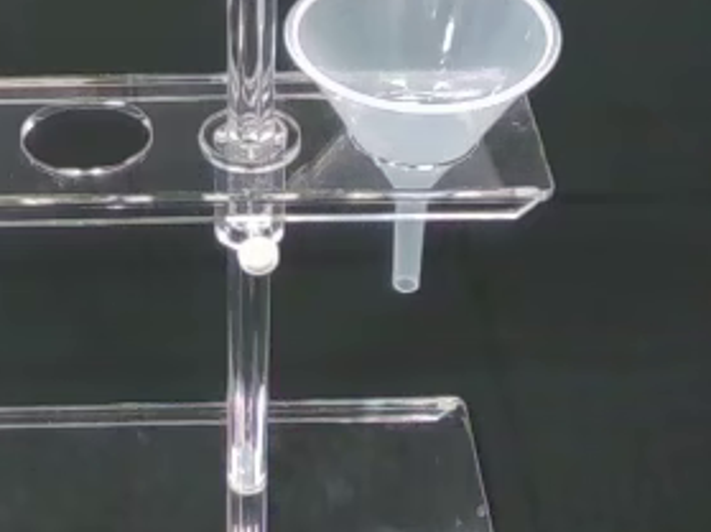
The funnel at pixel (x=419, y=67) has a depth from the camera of 549 millimeters.
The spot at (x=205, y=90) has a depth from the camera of 547 millimeters.
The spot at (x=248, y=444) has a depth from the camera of 622 millimeters.
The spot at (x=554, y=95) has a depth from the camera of 900 millimeters.
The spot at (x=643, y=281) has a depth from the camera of 776 millimeters.
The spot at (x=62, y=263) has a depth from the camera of 758 millimeters.
